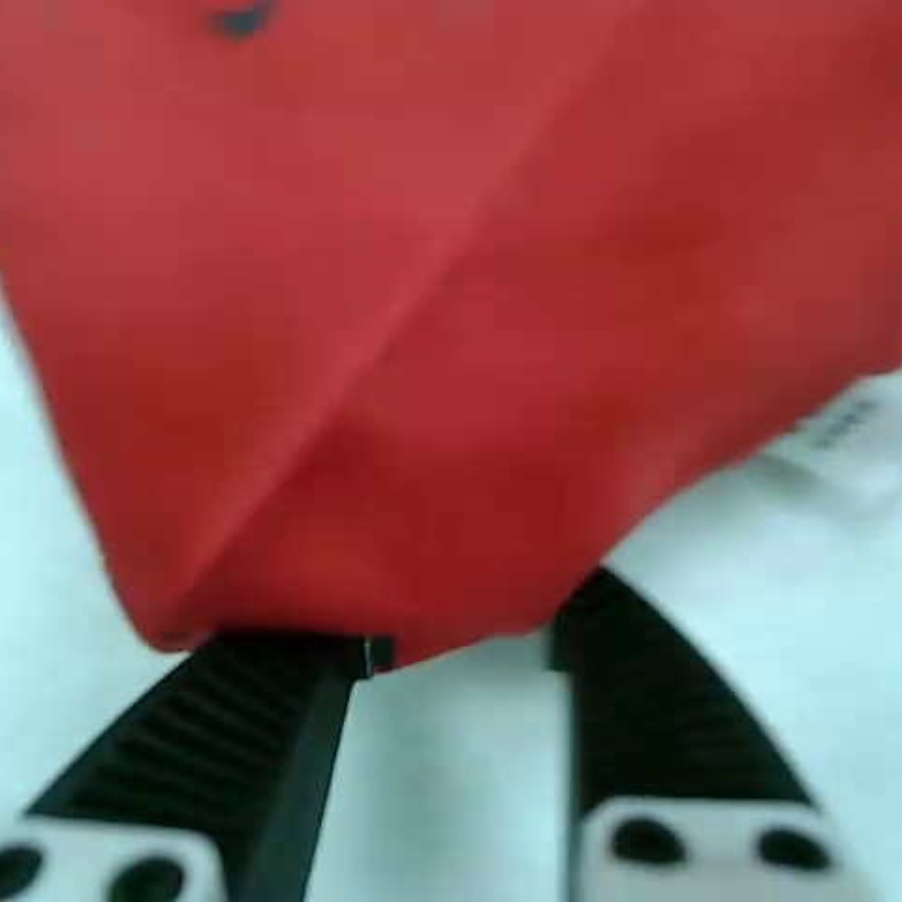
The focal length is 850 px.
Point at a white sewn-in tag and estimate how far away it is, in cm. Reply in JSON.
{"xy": [870, 440], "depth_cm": 10.8}
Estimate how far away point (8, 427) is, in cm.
14.6
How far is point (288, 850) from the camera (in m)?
0.087
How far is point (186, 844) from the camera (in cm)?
7.3
